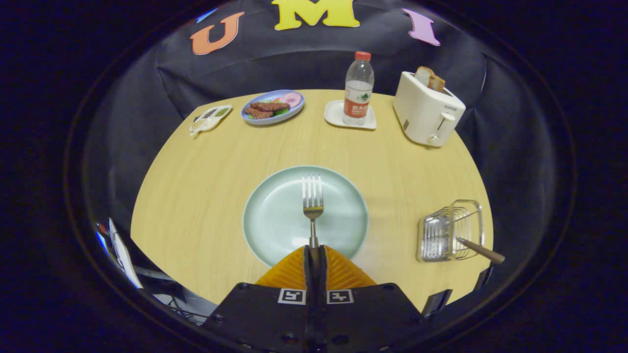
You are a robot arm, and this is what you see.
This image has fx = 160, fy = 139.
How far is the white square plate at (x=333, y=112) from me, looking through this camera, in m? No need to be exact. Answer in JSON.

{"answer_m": 0.42}

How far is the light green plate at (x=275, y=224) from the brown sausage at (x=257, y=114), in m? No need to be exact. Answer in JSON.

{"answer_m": 0.35}

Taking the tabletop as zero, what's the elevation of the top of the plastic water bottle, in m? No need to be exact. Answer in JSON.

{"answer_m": 0.20}

